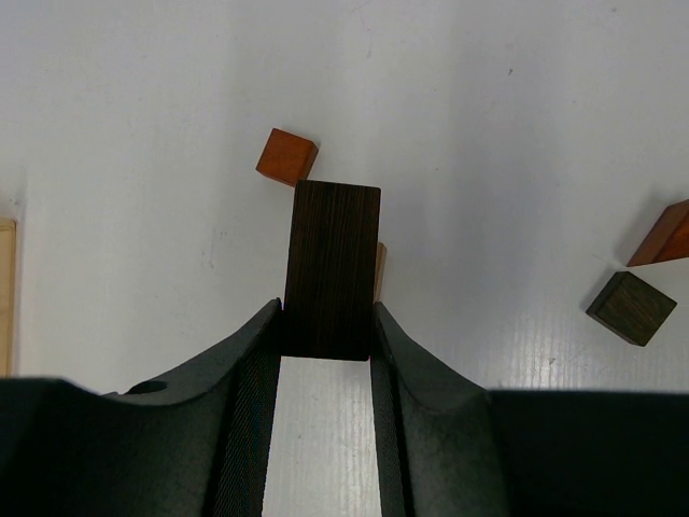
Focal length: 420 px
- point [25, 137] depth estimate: 13 inches
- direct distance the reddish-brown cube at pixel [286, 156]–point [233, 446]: 8 inches
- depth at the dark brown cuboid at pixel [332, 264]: 6 inches
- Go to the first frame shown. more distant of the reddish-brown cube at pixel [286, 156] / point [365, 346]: the reddish-brown cube at pixel [286, 156]
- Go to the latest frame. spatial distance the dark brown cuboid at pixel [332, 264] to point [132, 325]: 8 inches
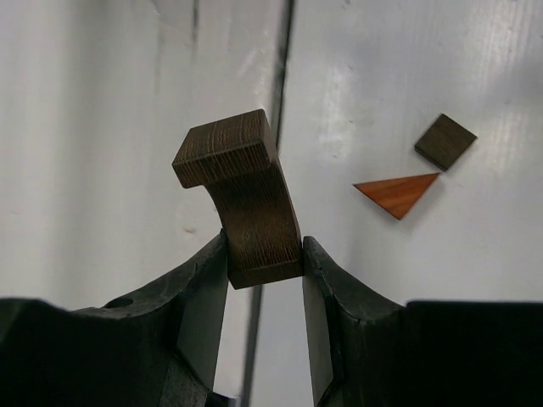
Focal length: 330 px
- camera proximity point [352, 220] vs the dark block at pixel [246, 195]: the dark block at pixel [246, 195]
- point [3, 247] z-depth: 18 inches
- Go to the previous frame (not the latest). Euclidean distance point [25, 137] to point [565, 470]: 16 inches
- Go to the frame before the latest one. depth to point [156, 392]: 3 inches
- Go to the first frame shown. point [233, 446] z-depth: 3 inches
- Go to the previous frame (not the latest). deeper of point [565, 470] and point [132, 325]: point [132, 325]
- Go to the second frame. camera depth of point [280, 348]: 12 inches
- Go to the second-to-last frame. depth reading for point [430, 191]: 10 inches
